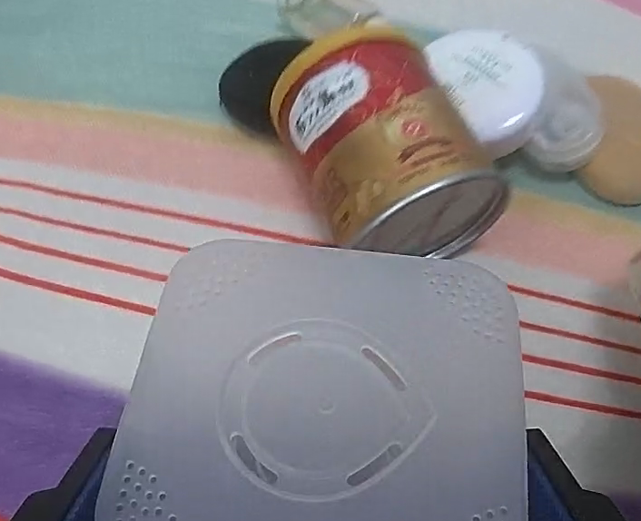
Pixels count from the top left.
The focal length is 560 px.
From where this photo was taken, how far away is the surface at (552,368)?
6.8 inches.
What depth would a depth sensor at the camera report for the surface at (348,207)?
5.9 inches.
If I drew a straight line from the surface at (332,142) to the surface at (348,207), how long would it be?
0.8 inches.
